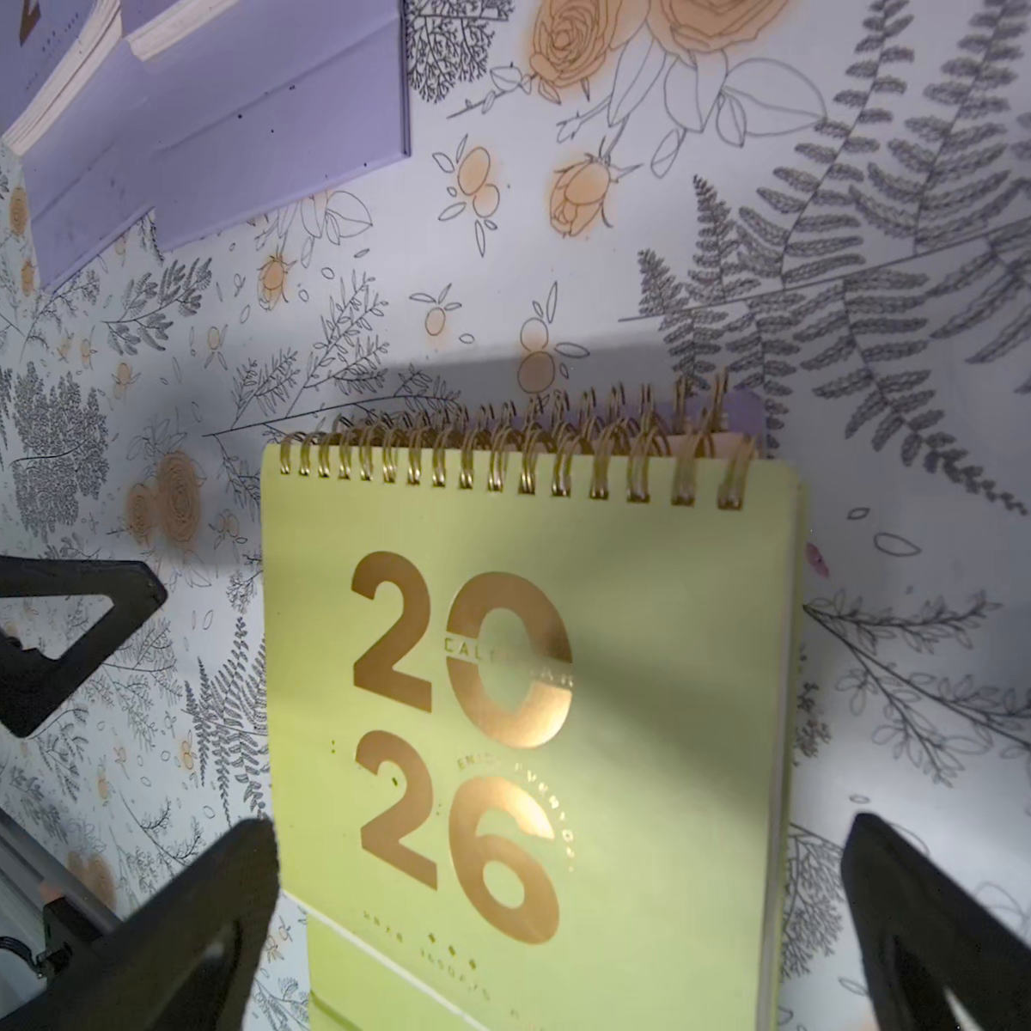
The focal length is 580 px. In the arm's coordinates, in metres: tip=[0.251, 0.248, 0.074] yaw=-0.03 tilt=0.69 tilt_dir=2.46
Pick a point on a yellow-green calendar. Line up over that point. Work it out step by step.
Yellow-green calendar: pixel (527, 582)
Spot straight below the gripper: (618, 786)
Gap right in the picture ≈ -0.021 m
Gap up in the picture ≈ 0.037 m
Picture right, in the arm's axes = (cos(yaw), sin(yaw)) = (cos(-0.03), sin(-0.03)) = (1.000, -0.030)
Picture up, in the arm's axes = (-sin(yaw), cos(yaw)) = (0.030, 1.000)
Move = gap right * picture right + gap up * picture up = -0.021 * (1.000, -0.030) + 0.037 * (0.030, 1.000) = (-0.020, 0.038) m
Goal = tip + move = (0.251, 0.248) + (-0.020, 0.038) = (0.231, 0.286) m
Length of the move = sqrt((-0.020)^2 + 0.038^2) = 0.043 m
Already lined up (within 0.02 m)? 0.043 >= 0.02, so no
